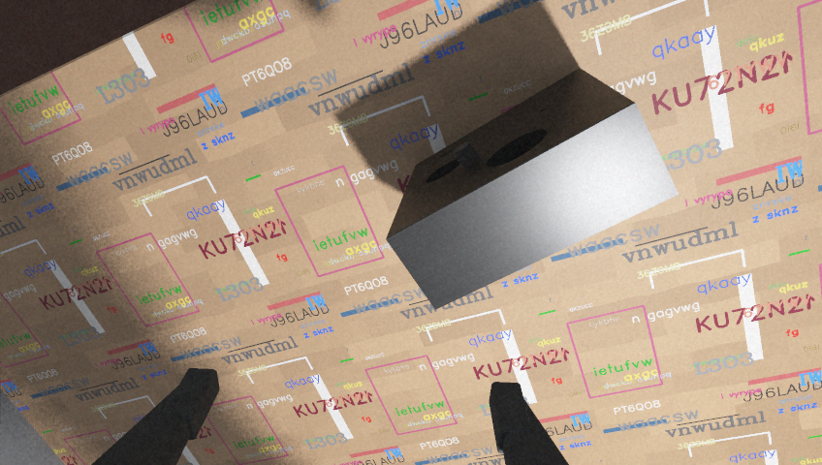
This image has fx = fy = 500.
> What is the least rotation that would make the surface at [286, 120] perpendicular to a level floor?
90 degrees
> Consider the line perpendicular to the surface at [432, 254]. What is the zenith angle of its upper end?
0 degrees
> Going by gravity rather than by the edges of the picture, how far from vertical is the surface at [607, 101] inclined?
0 degrees
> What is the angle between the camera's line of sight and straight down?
25 degrees
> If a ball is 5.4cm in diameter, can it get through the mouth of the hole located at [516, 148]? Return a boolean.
False
